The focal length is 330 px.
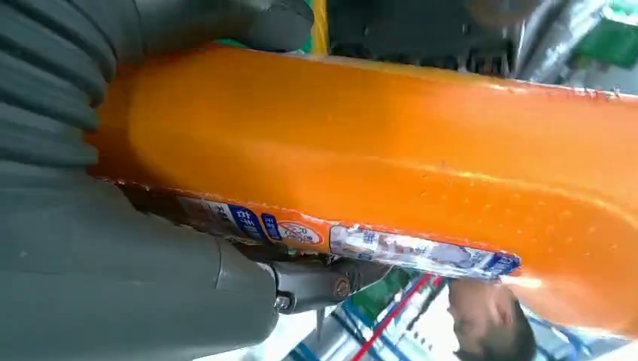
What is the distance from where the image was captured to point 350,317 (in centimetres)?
196.9

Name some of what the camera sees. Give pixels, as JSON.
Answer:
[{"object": "bottle", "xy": [390, 143]}]
